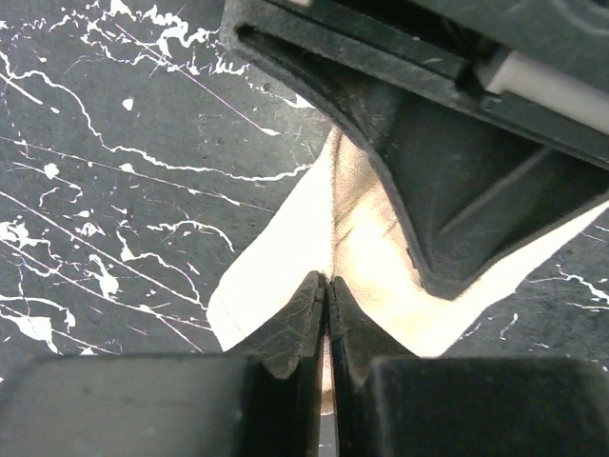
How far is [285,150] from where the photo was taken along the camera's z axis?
0.558ft

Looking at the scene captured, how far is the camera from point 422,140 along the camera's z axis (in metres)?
0.107

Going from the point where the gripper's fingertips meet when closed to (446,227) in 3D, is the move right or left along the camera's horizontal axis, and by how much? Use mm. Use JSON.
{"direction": "right", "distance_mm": 37}

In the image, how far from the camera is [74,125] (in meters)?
0.183

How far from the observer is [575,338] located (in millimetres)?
168

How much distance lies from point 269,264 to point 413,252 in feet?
0.192

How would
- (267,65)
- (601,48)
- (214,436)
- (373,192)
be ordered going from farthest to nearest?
(373,192) → (267,65) → (601,48) → (214,436)

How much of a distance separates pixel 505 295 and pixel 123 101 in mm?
180

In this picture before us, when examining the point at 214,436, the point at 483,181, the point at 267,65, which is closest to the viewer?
the point at 214,436

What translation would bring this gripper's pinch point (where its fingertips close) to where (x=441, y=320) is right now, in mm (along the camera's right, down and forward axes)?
(46, 17, 11)

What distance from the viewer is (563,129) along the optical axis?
0.077 meters

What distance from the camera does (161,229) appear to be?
187mm

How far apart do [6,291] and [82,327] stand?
4.1 centimetres

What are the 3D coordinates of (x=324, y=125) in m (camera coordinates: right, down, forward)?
(0.008, -0.041, 0.165)

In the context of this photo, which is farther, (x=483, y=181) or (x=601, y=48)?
(x=483, y=181)

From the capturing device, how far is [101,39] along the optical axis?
172 mm

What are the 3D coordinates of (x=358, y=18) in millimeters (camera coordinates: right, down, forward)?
(10, -39, 75)

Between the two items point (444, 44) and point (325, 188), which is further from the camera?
point (325, 188)

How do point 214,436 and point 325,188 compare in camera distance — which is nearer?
point 214,436

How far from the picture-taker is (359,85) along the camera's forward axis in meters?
0.092

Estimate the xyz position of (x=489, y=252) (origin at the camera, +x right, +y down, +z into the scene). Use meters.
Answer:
(0.061, 0.008, 0.131)

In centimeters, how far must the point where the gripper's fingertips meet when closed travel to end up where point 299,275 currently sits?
1.3

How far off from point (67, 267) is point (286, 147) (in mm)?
120

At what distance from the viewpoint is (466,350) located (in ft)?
0.580

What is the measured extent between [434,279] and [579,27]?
9.4cm

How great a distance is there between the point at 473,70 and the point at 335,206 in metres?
0.081

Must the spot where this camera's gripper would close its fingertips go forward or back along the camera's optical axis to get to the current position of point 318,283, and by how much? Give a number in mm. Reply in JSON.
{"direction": "back", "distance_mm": 18}
